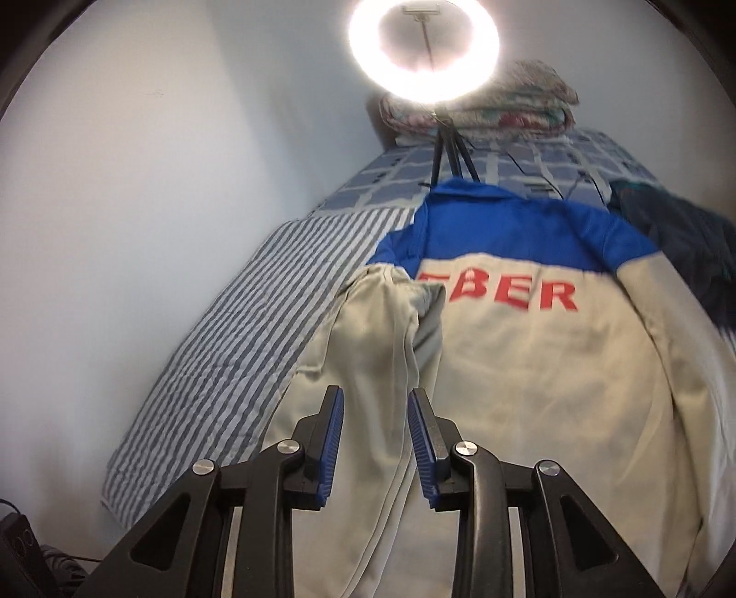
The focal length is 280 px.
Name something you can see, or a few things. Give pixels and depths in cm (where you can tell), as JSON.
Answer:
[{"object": "tripod", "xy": [450, 146], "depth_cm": 44.9}, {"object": "large cream jacket", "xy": [529, 367], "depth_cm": 21.9}, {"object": "dark garment", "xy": [680, 238]}]

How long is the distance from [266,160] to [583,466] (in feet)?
2.525

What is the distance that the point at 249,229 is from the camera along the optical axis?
1.901ft

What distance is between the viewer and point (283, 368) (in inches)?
12.58

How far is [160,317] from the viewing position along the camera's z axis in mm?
423

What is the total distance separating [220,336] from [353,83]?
3.224 ft

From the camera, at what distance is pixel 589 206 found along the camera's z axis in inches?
11.06

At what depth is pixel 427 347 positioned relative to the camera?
0.244 metres

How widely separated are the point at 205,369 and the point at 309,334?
0.172 m

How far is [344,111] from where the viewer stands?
767 millimetres

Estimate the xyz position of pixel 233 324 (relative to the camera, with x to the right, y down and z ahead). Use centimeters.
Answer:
(-21.3, 0.9, 41.3)

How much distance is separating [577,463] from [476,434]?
0.089m

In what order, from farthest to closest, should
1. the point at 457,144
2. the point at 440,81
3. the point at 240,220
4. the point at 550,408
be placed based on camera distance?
1. the point at 240,220
2. the point at 457,144
3. the point at 440,81
4. the point at 550,408

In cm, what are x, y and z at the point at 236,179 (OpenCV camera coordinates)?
(-28.9, -30.7, 51.7)

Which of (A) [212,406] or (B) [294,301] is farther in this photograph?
(B) [294,301]

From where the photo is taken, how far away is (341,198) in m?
0.710

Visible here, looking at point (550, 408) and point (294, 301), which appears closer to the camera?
point (550, 408)

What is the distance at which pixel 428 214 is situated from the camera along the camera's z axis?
1.451 feet
